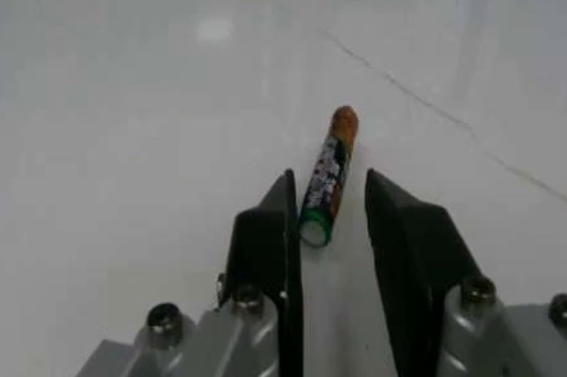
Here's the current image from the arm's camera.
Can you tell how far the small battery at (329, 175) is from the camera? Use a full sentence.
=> Seen from the camera, the small battery at (329, 175) lies at a depth of 12.9 cm.
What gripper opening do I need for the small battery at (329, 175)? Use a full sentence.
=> To fit around the small battery at (329, 175), the fingers should spread 1.0 cm.
